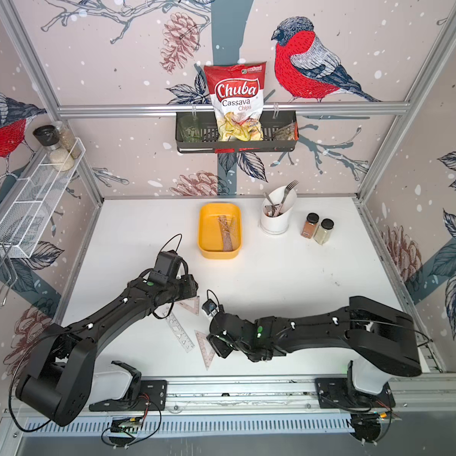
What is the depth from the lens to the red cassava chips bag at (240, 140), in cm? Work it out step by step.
Opposite edges: (219, 141), (262, 140)
Real size ≈ 13.9 cm
Apparent size = √((262 − 219)² + (141 − 140)²) = 43 px
Focal length ≈ 280 px
Depth = focal length × real size ÷ apparent size = 280 × 13.9 ÷ 43 = 90.5 cm
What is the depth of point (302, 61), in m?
0.868
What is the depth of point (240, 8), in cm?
76.4
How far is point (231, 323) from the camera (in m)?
0.635
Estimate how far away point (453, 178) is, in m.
0.787
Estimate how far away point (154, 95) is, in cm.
94.0
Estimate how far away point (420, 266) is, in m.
0.929
